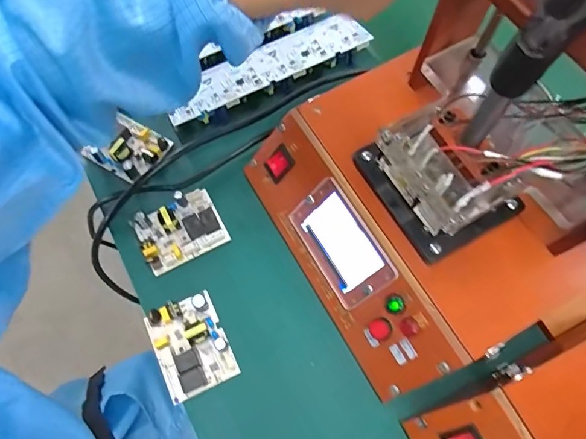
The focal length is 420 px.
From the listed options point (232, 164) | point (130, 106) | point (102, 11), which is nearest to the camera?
point (102, 11)

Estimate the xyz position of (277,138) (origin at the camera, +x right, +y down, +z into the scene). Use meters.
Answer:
(-0.015, -0.076, 0.396)

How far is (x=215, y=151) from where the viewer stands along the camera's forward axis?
42.8 cm

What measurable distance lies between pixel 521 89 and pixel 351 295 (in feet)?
0.641

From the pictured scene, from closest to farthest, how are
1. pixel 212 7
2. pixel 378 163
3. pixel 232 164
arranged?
pixel 212 7, pixel 378 163, pixel 232 164

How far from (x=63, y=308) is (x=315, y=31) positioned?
3.265 feet

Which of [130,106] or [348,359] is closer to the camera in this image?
[130,106]

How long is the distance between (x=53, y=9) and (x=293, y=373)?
445mm

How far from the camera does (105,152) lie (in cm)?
42.8

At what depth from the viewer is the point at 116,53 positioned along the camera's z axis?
0.775ft

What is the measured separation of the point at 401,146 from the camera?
0.317 m

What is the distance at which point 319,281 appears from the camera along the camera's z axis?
38.1 centimetres

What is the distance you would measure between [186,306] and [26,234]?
0.146 m

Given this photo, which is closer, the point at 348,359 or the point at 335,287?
the point at 335,287

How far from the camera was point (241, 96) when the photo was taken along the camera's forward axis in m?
0.446

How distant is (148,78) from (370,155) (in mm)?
182

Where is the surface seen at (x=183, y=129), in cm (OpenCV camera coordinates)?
(-12.0, -9.8, 45.7)

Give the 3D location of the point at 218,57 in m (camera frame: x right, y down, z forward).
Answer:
(-0.084, -0.182, 0.470)

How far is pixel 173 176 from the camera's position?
0.419 meters

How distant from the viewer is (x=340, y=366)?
518 millimetres

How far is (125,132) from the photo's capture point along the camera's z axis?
1.459 ft

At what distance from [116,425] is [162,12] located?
0.401 m

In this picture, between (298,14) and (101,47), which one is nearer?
(101,47)
